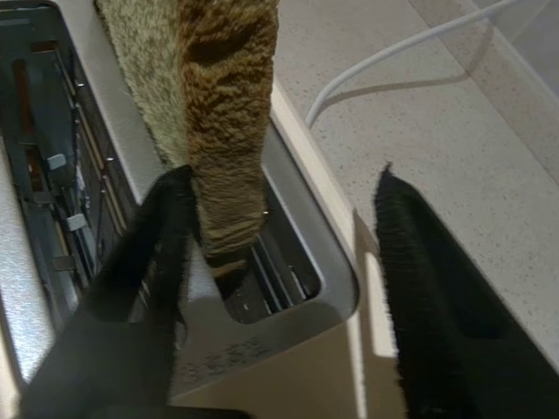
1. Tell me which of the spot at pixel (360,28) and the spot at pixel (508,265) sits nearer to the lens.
spot at pixel (508,265)
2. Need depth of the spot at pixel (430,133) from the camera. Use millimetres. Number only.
453
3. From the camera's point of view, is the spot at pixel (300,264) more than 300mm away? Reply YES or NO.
NO.
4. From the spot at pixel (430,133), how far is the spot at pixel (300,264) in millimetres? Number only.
341
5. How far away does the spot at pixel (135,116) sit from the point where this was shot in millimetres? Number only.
155
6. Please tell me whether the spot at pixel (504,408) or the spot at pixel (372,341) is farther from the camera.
spot at pixel (372,341)
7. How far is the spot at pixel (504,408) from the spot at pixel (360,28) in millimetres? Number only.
476
